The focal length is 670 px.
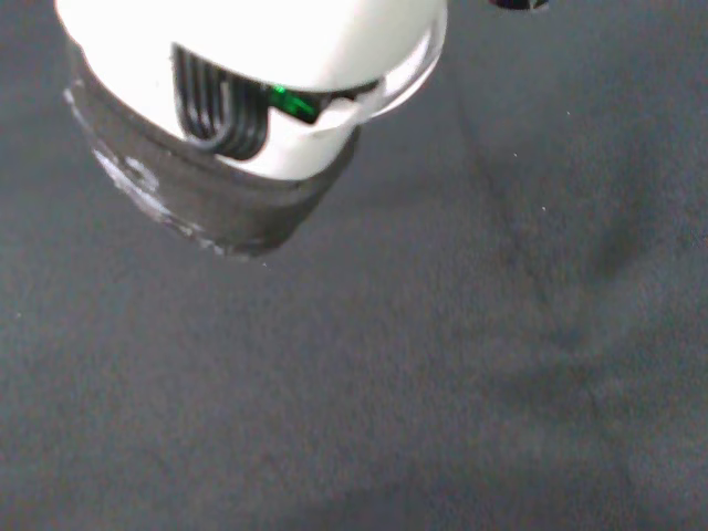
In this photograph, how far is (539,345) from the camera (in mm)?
199

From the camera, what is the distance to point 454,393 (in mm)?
197

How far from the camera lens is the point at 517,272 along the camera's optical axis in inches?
8.65

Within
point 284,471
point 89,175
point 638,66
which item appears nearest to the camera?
point 284,471

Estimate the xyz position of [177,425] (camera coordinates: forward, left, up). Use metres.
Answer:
(0.219, 0.058, -0.051)

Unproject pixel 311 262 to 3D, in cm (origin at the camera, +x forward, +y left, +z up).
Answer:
(25.1, 1.7, 0.1)

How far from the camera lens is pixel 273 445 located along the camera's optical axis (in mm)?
203

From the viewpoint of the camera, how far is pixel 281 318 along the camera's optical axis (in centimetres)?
23.7

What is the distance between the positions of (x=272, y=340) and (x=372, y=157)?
9.4cm

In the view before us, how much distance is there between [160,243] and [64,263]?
4.6 centimetres

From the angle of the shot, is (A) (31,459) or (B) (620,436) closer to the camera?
(B) (620,436)

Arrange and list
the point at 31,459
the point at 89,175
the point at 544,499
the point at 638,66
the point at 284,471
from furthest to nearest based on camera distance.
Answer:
the point at 89,175 → the point at 638,66 → the point at 31,459 → the point at 284,471 → the point at 544,499

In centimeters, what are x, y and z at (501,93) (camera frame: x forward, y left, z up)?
(28.6, -6.1, 7.3)

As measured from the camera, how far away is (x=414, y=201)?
0.842ft

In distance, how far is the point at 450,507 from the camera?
0.175 metres

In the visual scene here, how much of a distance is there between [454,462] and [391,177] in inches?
4.92

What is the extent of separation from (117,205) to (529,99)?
7.43 inches

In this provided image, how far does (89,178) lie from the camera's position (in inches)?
13.27

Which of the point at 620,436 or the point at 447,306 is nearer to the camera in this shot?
the point at 620,436

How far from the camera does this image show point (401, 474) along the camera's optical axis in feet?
0.608

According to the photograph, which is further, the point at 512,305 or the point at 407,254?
the point at 407,254
